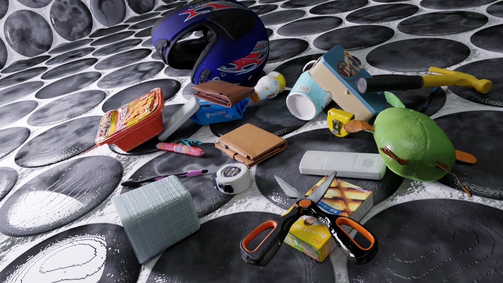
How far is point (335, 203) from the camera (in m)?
0.534
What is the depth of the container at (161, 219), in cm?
59.0
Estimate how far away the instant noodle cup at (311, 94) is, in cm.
85.0
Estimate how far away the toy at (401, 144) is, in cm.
60.8
